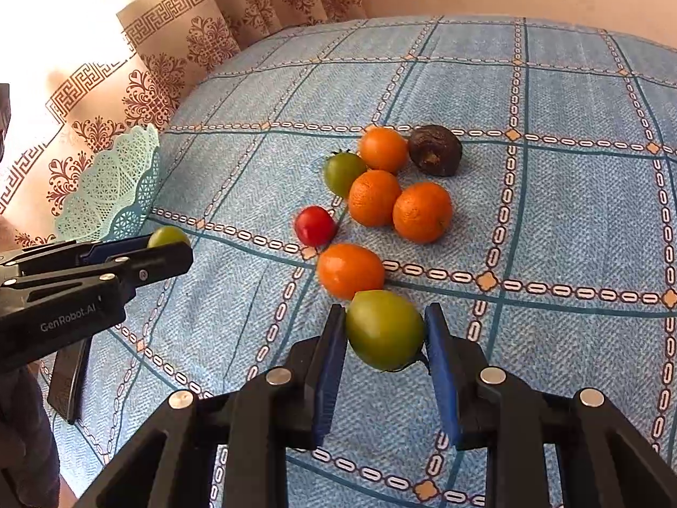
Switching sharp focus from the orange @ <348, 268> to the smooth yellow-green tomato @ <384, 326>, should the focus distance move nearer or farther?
nearer
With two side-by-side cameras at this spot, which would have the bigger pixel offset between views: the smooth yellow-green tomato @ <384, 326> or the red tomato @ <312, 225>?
the smooth yellow-green tomato
